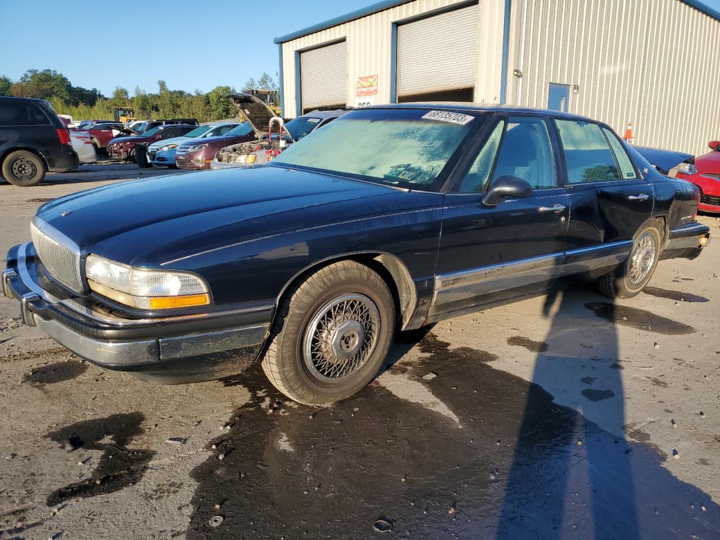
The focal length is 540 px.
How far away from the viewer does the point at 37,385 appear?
2986 millimetres

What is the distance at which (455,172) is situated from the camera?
3.17m

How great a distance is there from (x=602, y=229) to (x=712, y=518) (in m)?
2.45

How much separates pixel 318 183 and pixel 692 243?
4.18m

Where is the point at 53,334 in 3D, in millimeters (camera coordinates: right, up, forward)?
(-1425, -299, 2486)

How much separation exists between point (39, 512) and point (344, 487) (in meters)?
1.17

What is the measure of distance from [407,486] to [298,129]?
31.4 feet

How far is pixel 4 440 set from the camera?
8.11ft

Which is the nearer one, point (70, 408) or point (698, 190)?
point (70, 408)

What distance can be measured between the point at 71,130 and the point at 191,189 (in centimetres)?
2086

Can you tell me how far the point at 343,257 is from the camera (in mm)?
2707

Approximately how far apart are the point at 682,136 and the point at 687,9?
375 cm

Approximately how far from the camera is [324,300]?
2.67m

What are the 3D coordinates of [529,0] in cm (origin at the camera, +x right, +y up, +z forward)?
(384, 611, 1216)

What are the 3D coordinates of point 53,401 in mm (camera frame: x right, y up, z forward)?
(-1618, -697, 2828)

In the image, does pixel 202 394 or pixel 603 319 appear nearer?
pixel 202 394

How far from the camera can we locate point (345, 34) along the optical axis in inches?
680

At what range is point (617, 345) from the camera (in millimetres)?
3850

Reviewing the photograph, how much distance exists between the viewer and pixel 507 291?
3.57 m

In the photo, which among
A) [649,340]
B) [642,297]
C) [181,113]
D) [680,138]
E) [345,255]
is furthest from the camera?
[181,113]

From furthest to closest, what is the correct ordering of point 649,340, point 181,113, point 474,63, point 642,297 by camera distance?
1. point 181,113
2. point 474,63
3. point 642,297
4. point 649,340

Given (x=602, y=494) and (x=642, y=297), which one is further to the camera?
(x=642, y=297)

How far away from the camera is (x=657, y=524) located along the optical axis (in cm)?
208
